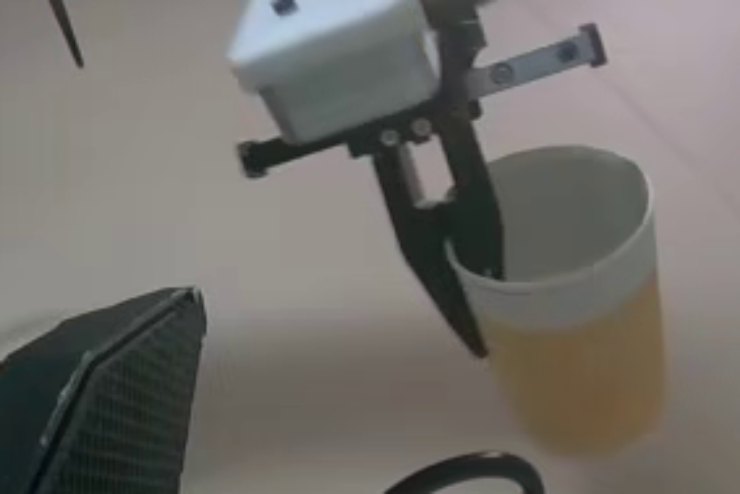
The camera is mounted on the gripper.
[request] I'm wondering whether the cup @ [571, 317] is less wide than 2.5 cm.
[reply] nope
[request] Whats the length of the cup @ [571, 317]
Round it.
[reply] 0.10 m
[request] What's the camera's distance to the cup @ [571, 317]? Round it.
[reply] 0.30 m
